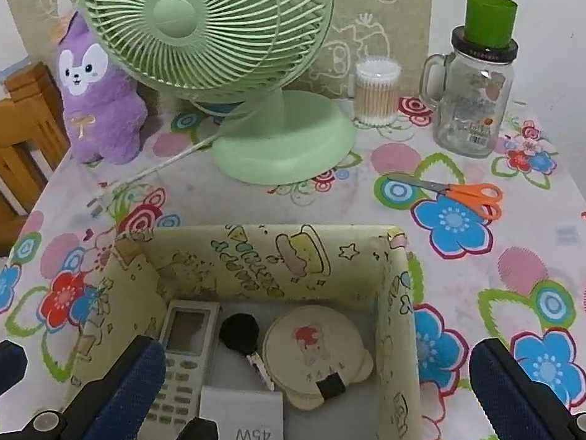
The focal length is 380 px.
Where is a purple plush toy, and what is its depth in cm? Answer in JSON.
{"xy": [94, 89], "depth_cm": 38.7}
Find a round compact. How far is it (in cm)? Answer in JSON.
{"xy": [314, 356], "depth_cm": 26.6}
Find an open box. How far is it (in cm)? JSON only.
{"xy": [397, 306], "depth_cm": 20.5}
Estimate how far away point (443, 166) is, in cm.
41.0
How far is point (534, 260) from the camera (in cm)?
32.3
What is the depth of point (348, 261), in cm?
25.3
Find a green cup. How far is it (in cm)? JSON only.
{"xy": [490, 18], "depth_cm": 29.3}
